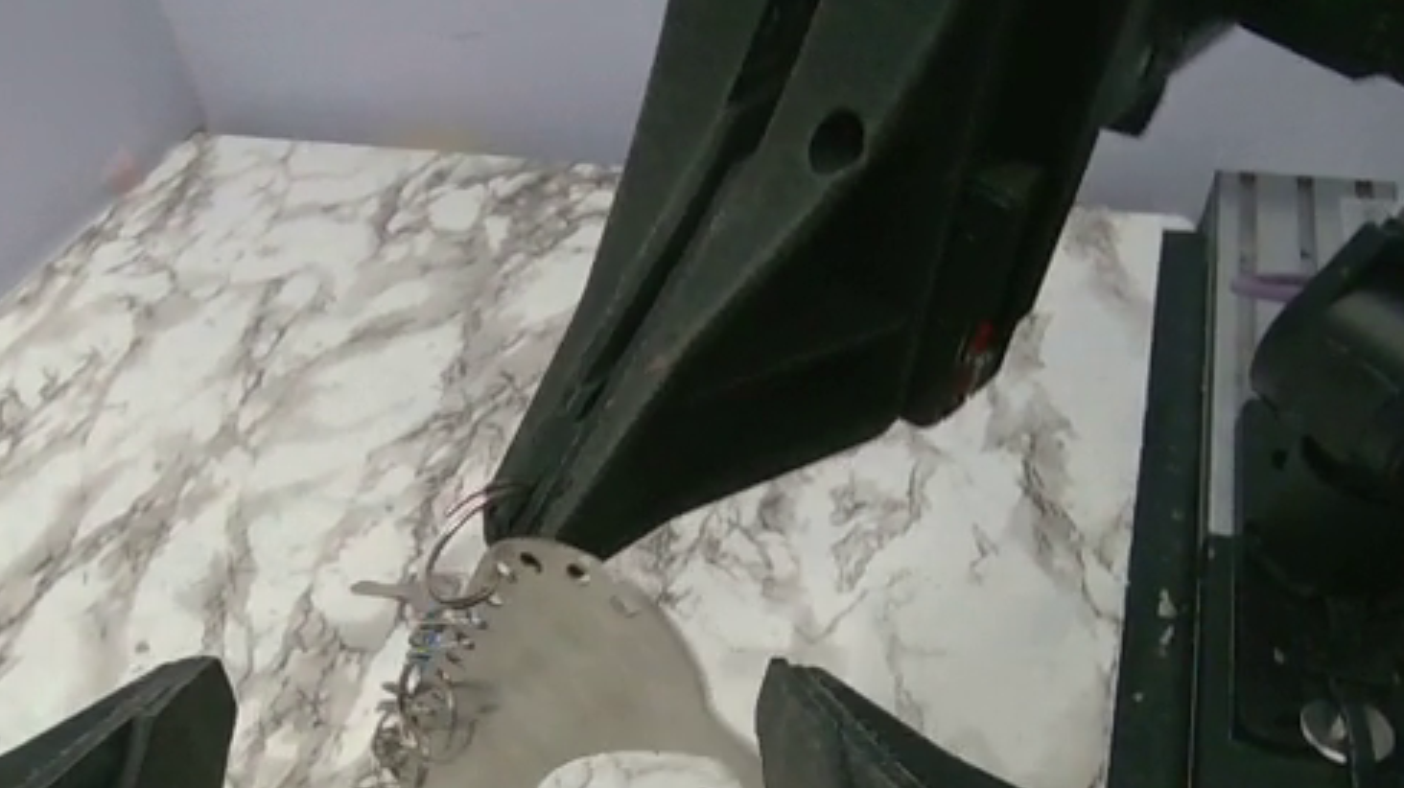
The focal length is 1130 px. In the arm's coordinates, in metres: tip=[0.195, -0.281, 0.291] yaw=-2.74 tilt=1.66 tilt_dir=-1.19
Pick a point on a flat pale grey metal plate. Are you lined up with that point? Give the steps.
Flat pale grey metal plate: at (591, 711)
Where the gripper would land if it went straight down: below the image
Offset right in the image ≈ 0.011 m
Offset up in the image ≈ 0.025 m
Image right, in the arm's axes = (cos(yaw), sin(yaw)) = (cos(-2.74), sin(-2.74)) = (-0.920, -0.391)
Image up, in the arm's axes = (-sin(yaw), cos(yaw)) = (0.391, -0.920)
Move = offset right × image right + offset up × image up = 0.011 × (-0.920, -0.391) + 0.025 × (0.391, -0.920) = (0.000, -0.027) m
Target = tip + move = (0.195, -0.281) + (0.000, -0.027) = (0.195, -0.308) m
Distance to move = √(0.000² + (-0.027)²) = 0.027 m
Lined up (within 0.02 m)? 0.027 ≥ 0.02, so no
